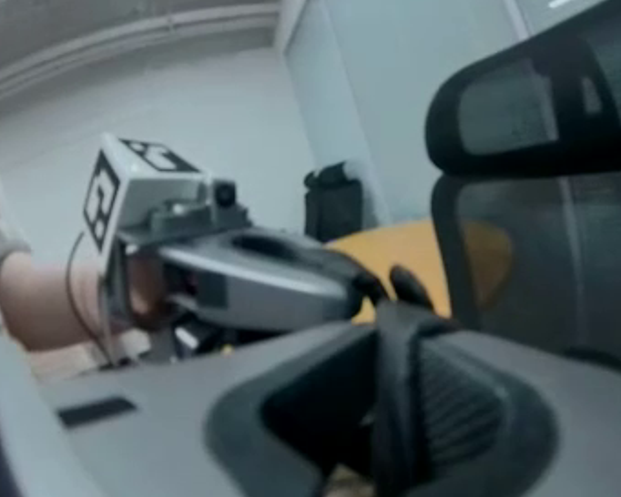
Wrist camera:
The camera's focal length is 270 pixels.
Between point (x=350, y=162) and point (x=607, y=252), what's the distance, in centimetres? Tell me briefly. The vector from point (x=350, y=162) to point (x=607, y=252) has a length of 168 cm.
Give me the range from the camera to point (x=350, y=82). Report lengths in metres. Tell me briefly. Point (x=350, y=82) appears at a camera distance of 1.37 m.
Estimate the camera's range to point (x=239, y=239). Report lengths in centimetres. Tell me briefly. The estimated depth of point (x=239, y=239) from the camera is 20 cm.
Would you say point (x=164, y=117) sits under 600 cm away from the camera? Yes
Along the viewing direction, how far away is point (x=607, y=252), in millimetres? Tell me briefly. The depth of point (x=607, y=252) is 185 mm.
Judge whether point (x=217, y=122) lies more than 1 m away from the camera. Yes
